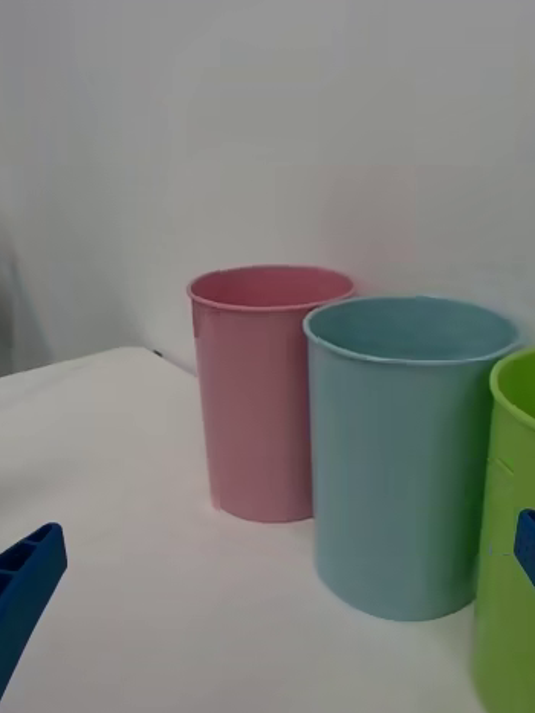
distance camera the spot at column 390, row 416
In millimetres, please. Answer in JSON.
=> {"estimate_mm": 404}
distance camera the light blue bin located at column 402, row 454
In millimetres, please. Answer in JSON.
=> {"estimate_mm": 412}
distance camera the spot at column 387, row 325
In millimetres, please. Answer in JSON.
=> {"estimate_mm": 529}
